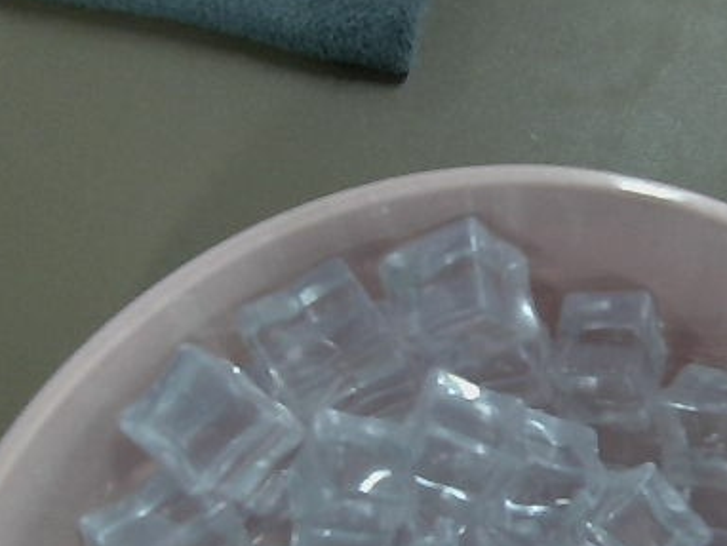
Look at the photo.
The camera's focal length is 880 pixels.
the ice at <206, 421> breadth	3 cm
